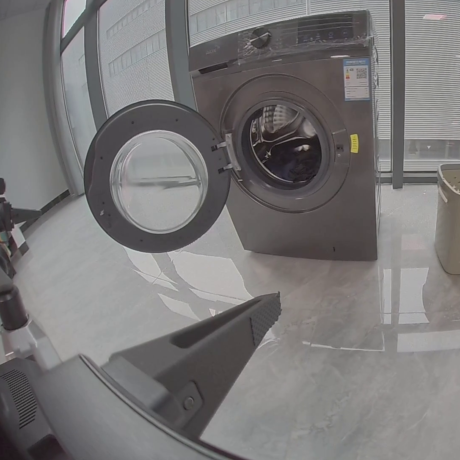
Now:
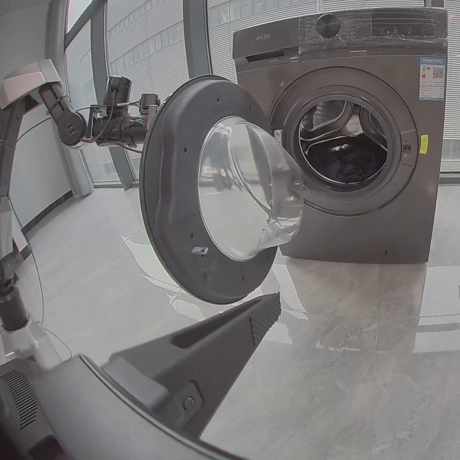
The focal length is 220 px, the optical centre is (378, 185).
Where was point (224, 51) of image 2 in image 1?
hidden
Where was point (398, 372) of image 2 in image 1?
[327, 364]
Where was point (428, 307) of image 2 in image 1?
[369, 303]
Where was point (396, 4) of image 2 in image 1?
[361, 6]
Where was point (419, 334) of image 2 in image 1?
[355, 329]
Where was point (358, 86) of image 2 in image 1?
[290, 91]
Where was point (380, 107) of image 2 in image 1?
[311, 110]
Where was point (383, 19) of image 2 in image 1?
[307, 27]
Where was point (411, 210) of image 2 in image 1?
[352, 208]
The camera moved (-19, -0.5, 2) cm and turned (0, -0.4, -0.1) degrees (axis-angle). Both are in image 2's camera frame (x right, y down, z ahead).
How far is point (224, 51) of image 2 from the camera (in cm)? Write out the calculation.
Match in image 1: hidden, so can't triangulate
Depth by eye ≈ 112.5 cm
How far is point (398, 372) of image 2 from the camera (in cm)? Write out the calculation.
Match in image 1: (327, 364)
Lens distortion: too large to triangulate
Depth by eye ≈ 47.0 cm
